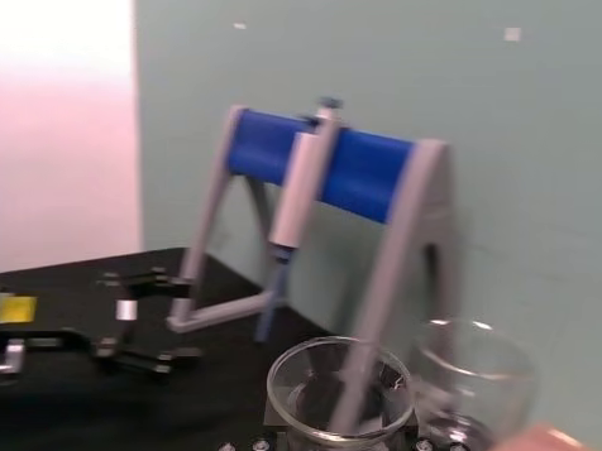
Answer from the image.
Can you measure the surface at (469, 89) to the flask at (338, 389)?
approx 35.1 centimeters
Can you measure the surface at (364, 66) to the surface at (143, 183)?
approx 68.8 centimeters
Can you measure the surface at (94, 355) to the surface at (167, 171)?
approx 66.8 centimeters
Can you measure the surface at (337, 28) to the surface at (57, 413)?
approx 48.8 centimeters
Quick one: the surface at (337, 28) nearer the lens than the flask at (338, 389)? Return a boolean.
false
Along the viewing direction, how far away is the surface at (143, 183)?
The camera is 109.0 centimeters from the surface at (143, 183).
